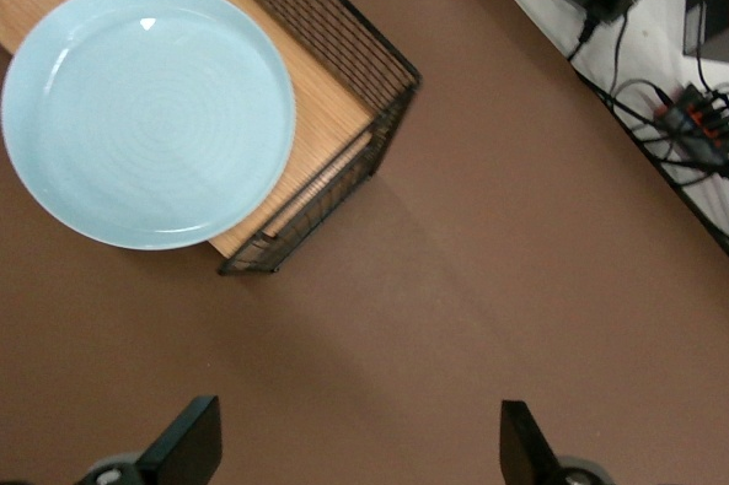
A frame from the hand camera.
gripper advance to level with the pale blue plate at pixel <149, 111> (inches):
7.4
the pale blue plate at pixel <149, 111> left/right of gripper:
left
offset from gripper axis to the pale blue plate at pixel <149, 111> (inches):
left by 6.4 and up by 5.1
